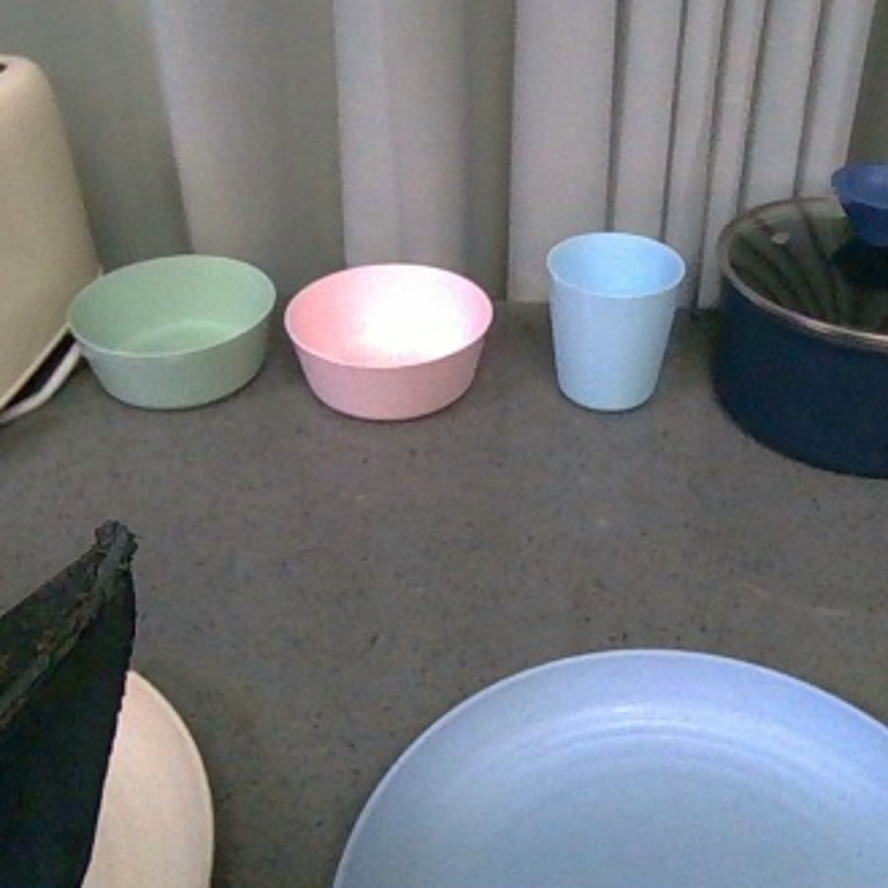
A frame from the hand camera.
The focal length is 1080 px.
Input: Is the light blue plate near (626, 810) left or right of the robot hand?
Options: right | left
Output: right
Input: How far must you still advance to be level with the light blue plate near (626, 810)?
Options: 169 mm | 317 mm
Output: 169 mm
